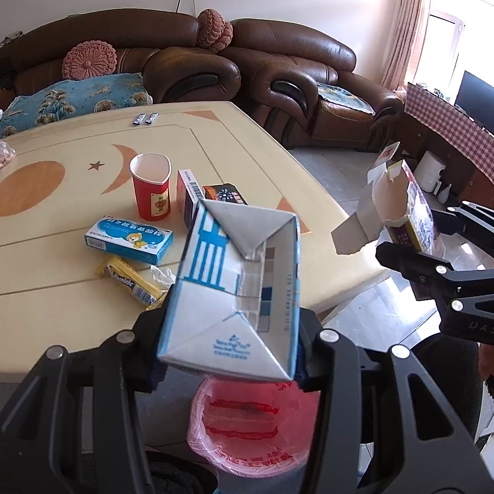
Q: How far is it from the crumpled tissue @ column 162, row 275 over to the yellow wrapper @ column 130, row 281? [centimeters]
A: Approx. 4.1cm.
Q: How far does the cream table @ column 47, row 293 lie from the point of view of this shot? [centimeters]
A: Approx. 25.9cm.
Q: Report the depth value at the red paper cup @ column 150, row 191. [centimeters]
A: Approx. 32.1cm.
